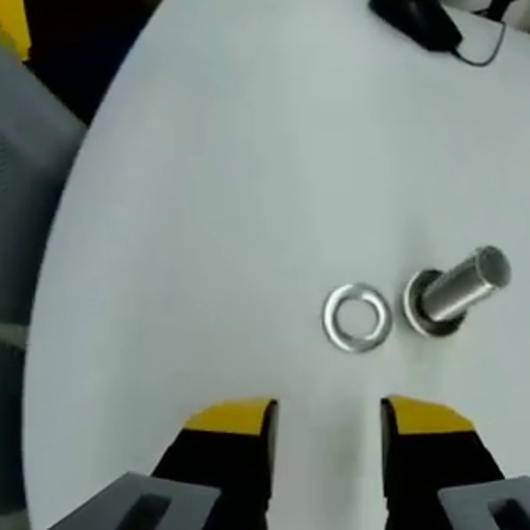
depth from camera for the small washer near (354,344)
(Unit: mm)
172
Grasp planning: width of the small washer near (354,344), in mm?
35
